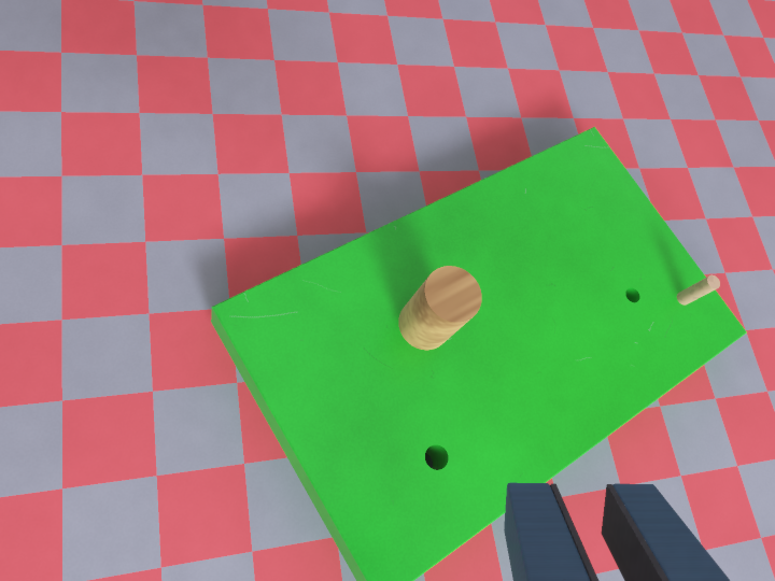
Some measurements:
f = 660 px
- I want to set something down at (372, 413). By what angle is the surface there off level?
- 0 deg
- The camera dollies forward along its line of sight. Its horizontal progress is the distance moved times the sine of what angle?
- 26 deg
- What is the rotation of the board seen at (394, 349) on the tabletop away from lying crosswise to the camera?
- 33 deg
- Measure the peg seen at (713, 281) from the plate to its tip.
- 2 cm
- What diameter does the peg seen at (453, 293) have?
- 2 cm
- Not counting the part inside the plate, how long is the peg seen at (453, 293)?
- 3 cm
